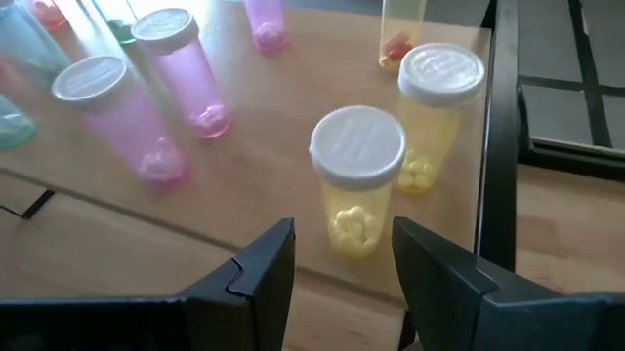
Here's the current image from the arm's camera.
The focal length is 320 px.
> Within the frame, could more equal-width items be lined up side by side to the left of the pink bottle @ (94, 86) than to its right?
(A) yes
(B) no
B
> Which direction, as seen by the camera, would carry the white-capped yellow bottle @ (358, 136) toward the pink bottle @ (94, 86) rather than away from it: left or right?
(A) right
(B) left
B
